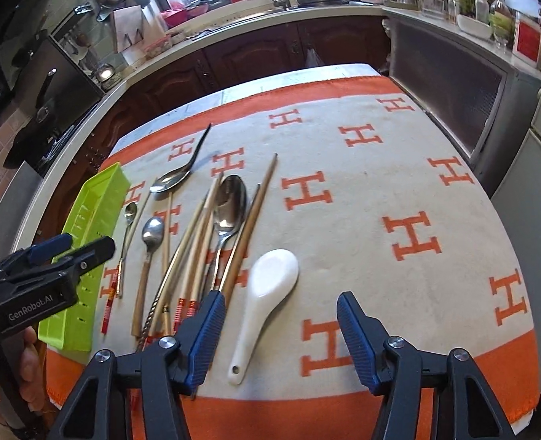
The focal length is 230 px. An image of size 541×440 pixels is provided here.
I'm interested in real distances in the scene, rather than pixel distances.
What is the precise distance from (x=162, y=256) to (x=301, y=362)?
187 millimetres

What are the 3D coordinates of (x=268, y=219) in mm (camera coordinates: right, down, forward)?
(-2, -1, 233)

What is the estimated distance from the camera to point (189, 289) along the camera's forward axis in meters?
0.208

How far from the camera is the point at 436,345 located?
4.93 inches

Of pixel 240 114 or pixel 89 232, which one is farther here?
pixel 240 114

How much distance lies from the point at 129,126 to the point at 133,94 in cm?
17.2

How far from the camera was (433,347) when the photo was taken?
0.126 metres

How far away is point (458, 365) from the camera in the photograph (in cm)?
4.8

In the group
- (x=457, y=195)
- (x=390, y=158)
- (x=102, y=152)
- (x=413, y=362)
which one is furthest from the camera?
(x=102, y=152)

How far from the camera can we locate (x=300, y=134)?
0.298 meters

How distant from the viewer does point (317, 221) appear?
216 millimetres

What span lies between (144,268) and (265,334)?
0.162 m

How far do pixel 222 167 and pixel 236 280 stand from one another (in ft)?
0.525

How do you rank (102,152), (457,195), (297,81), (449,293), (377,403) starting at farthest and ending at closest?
(102,152) > (297,81) > (457,195) > (449,293) > (377,403)

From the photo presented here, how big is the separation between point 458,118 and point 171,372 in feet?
2.552

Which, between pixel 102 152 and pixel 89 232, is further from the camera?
pixel 102 152

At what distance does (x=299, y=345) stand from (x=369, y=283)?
74 mm

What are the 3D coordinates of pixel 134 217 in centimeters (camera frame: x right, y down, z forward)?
(-19.7, -0.7, 29.7)

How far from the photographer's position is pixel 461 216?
0.175 metres

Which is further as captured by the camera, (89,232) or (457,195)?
(89,232)

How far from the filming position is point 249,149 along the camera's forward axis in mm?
305

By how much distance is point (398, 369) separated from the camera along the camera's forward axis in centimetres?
5.5

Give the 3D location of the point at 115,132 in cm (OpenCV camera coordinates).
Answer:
(-58.0, -33.8, 68.8)
